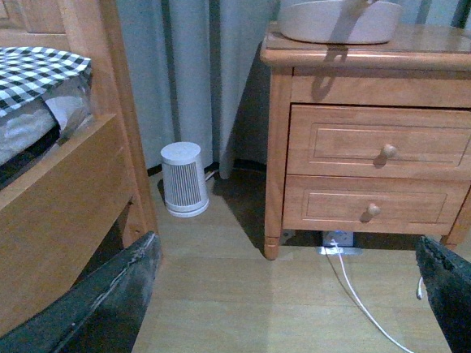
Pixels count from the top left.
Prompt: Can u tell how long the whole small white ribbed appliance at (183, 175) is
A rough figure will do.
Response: It's about 216 mm long.

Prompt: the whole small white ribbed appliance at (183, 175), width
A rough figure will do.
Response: Somewhere near 115 mm.

